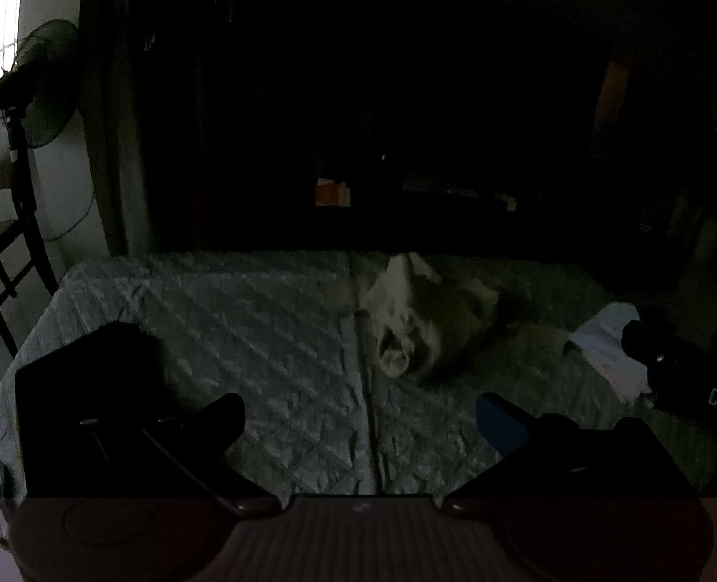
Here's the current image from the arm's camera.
i need the depth for the surface at (293, 432)
A. 20.0 cm
B. 4.8 cm
C. 40.6 cm
D. 9.8 cm
Answer: C
The surface at (201, 106) vs the surface at (280, 362): is the first one nearer the camera?
A. No
B. Yes
Answer: A
Range to the surface at (155, 285)?
A. 182.8 cm
B. 126.6 cm
C. 60.6 cm
D. 87.6 cm
Answer: C
dist the surface at (91, 92) to the surface at (527, 348)?
A. 262.3 cm
B. 131.3 cm
C. 524.1 cm
Answer: B
Where along the depth axis is the surface at (527, 348), counting from the camera?
A. 118.1 cm
B. 58.6 cm
Answer: B
